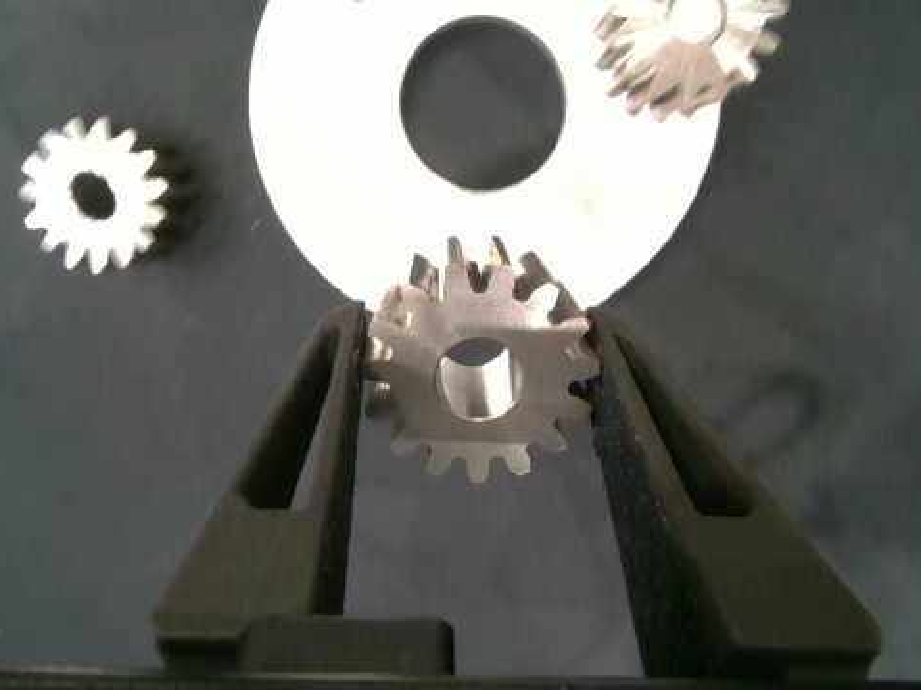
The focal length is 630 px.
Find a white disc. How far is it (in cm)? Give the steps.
Pixel: (371, 211)
Endpoints: (256, 152), (708, 152)
Span in the image = 708 - 256 = 452 px
True span ~ 13.6 cm
Depth = focal length * true span / span in the image = 630 * 13.6 / 452 = 19.0 cm
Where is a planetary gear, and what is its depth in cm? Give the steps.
Pixel: (682, 41)
Endpoints: (599, 60), (755, 60)
Span in the image = 755 - 599 = 156 px
True span ~ 3.8 cm
Depth = focal length * true span / span in the image = 630 * 3.8 / 156 = 15.3 cm
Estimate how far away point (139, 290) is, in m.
0.206
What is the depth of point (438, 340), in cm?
10.6
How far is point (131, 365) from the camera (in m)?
0.212
